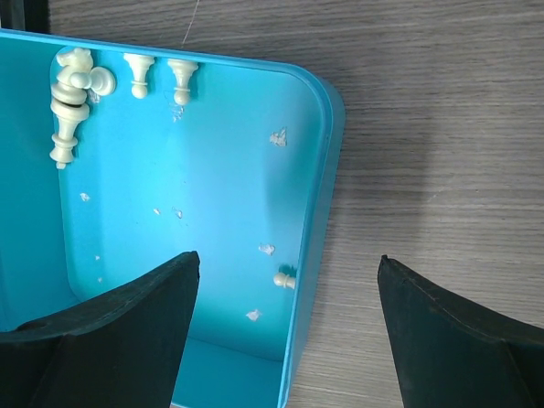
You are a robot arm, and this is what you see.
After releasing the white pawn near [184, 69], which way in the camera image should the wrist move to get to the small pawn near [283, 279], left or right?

Right

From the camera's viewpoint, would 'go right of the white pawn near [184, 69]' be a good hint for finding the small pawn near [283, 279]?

Yes

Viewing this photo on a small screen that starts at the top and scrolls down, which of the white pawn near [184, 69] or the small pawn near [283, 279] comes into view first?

The white pawn

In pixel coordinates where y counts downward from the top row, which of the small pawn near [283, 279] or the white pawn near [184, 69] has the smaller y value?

The white pawn

